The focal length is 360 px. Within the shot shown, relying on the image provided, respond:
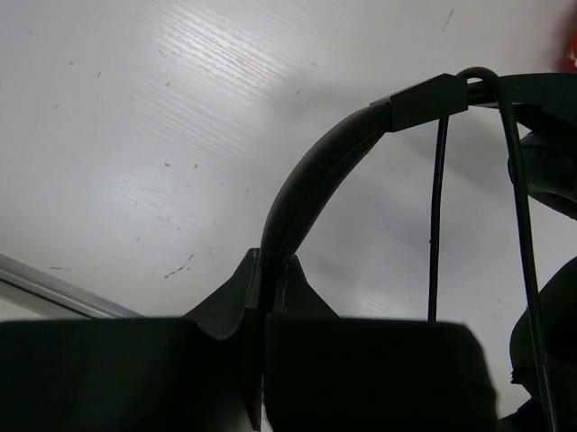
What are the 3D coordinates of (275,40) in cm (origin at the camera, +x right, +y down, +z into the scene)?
(-1.1, -14.6, 28.6)

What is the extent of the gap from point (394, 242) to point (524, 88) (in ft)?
0.820

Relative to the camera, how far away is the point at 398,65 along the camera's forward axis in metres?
0.294

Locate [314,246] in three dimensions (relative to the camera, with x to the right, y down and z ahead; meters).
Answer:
(0.025, 0.026, 0.347)

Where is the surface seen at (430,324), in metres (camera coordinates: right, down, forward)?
(0.014, 0.010, 0.034)

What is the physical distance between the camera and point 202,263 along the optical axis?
0.352 metres

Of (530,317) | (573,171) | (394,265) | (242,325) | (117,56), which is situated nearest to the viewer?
(242,325)

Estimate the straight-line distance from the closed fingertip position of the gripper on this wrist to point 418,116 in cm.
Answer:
7.9

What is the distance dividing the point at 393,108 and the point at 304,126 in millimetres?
211

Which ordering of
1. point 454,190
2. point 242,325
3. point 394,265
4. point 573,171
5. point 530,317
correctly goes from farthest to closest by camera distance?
point 394,265 → point 454,190 → point 530,317 → point 573,171 → point 242,325

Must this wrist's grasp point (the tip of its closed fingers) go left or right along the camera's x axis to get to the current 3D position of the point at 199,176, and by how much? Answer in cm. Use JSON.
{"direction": "left", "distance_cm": 7.5}

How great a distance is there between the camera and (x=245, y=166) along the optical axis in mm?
320

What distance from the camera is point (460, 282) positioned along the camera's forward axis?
0.362 metres

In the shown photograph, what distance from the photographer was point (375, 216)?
338 millimetres

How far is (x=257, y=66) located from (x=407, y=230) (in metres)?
0.204

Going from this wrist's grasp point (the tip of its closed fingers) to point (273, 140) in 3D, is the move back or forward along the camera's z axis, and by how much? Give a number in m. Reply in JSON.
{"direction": "forward", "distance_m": 0.163}

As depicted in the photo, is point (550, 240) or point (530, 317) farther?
point (550, 240)

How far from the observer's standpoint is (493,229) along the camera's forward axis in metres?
0.343

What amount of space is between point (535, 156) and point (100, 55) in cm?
31.3

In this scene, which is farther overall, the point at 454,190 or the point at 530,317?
the point at 454,190

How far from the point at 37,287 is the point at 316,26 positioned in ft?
1.225

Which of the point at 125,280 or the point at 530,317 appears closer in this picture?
the point at 530,317

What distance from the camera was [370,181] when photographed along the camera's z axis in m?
0.326

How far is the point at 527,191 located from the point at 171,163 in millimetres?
272

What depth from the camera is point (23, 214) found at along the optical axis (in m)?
0.332

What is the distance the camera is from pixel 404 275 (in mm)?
359

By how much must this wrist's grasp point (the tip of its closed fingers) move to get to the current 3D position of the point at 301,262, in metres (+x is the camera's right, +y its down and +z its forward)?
(0.019, 0.026, 0.203)
